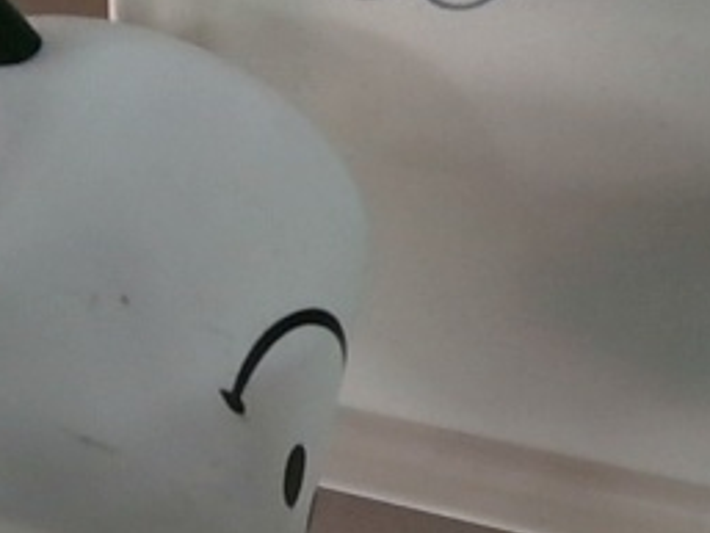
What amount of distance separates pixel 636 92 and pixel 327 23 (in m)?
0.06

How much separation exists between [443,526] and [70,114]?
168 mm

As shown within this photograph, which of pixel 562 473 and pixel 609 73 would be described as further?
pixel 562 473

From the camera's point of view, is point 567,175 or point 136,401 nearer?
point 136,401

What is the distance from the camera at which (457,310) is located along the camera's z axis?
0.805 feet

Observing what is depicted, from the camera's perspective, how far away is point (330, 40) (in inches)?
8.69

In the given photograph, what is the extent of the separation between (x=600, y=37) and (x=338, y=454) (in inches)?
4.83

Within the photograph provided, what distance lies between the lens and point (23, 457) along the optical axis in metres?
0.13

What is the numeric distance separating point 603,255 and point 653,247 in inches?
0.41

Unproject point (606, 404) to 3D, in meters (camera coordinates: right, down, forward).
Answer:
(0.058, 0.032, 0.249)

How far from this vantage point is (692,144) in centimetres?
21.5

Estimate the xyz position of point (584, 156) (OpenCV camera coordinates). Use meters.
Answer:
(0.047, -0.023, 0.221)

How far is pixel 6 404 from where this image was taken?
12.9 centimetres

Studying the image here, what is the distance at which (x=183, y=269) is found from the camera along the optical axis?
14.8cm

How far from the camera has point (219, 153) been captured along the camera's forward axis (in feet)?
0.53

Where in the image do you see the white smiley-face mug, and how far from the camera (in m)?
[40,390], 0.131 m

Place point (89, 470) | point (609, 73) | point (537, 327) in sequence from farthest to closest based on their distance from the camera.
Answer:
1. point (537, 327)
2. point (609, 73)
3. point (89, 470)

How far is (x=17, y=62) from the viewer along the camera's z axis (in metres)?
0.16
